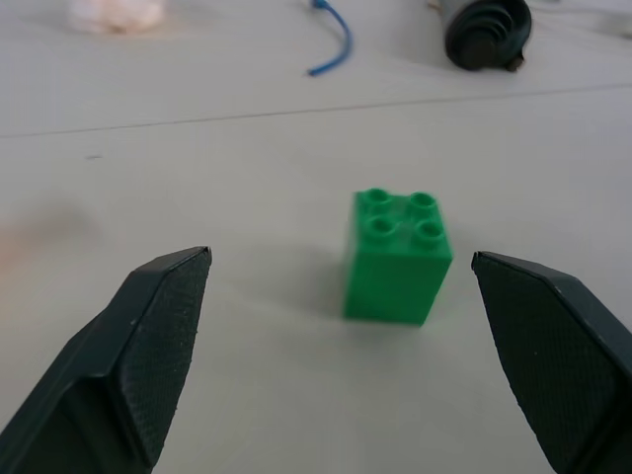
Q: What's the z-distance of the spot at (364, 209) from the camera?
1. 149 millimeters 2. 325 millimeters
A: 1. 149 millimeters
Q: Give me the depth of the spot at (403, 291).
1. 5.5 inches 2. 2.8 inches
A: 1. 5.5 inches
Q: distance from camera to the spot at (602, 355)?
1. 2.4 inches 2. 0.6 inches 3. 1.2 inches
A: 1. 2.4 inches
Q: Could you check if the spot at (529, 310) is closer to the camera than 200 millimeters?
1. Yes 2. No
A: 1. Yes
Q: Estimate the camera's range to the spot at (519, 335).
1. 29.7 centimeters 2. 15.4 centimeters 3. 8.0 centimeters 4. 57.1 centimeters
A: 3. 8.0 centimeters
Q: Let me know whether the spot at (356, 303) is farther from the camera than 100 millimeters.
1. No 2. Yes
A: 2. Yes
